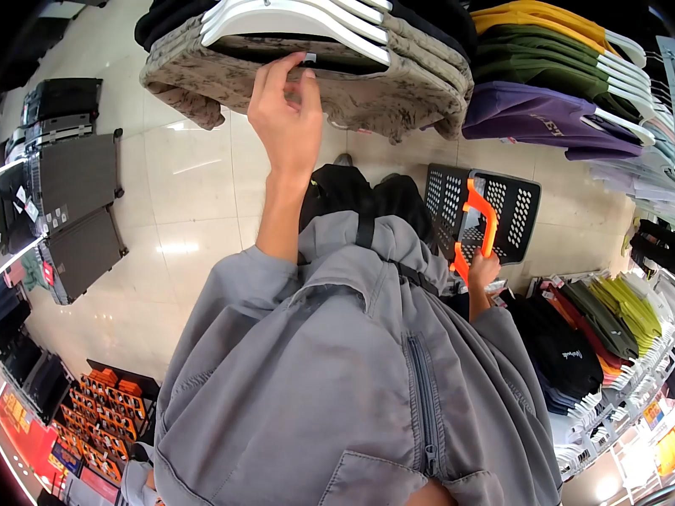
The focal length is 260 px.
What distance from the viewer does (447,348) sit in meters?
0.24

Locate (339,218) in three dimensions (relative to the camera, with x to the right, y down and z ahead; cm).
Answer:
(0.3, -5.0, 37.1)

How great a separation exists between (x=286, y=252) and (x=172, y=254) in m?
1.49

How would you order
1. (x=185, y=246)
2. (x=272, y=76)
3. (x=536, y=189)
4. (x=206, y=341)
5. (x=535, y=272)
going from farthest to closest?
(x=535, y=272)
(x=185, y=246)
(x=536, y=189)
(x=206, y=341)
(x=272, y=76)

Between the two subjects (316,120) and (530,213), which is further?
(530,213)

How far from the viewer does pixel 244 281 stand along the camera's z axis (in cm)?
31.1

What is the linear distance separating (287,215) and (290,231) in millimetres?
22

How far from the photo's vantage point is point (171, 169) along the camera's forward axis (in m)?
1.18

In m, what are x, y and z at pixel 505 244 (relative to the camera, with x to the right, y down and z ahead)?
(0.800, -0.052, 1.061)

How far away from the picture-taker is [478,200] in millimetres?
623

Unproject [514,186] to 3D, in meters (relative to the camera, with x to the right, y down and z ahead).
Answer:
(0.821, -0.321, 0.981)

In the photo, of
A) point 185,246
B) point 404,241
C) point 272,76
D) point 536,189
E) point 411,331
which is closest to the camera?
point 272,76

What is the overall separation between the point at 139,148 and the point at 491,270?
5.824 feet

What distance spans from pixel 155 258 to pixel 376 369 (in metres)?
1.75

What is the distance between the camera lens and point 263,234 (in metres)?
0.29

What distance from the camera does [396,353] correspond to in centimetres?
23.3

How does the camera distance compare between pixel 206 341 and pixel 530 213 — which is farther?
pixel 530 213

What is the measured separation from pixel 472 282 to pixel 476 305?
7.0 centimetres

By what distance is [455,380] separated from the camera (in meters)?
0.20

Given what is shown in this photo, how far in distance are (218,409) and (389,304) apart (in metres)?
0.21

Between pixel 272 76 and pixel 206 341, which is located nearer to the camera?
pixel 272 76

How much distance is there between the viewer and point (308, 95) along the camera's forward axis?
21.4cm

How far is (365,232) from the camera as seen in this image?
36.9 centimetres
